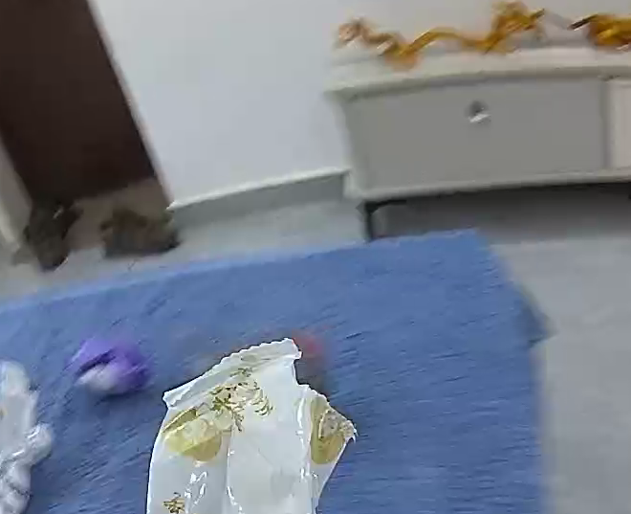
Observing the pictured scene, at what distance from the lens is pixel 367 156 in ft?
4.44

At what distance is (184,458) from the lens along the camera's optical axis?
12.6 centimetres

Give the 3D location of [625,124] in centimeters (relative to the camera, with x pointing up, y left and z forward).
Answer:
(34.9, -70.3, 121.8)

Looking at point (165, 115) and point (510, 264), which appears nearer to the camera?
point (510, 264)

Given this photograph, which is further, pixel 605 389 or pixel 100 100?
pixel 100 100

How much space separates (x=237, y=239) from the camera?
1.67 meters

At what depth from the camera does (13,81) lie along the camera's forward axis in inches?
89.91

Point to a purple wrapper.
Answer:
[108, 363]

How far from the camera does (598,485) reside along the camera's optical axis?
711mm

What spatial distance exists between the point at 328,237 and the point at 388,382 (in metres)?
1.24

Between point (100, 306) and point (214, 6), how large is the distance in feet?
4.12

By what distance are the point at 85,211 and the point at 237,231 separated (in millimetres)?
1023

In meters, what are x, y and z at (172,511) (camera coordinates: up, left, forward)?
(-0.055, 0.032, 0.119)

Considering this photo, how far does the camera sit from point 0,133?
95.24 inches

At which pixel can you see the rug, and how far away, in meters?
(404, 401), 0.294 meters

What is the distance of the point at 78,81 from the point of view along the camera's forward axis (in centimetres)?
226.1

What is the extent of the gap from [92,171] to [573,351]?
2.13 metres

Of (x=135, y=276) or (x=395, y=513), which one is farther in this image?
(x=135, y=276)

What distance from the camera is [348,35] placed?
4.429ft
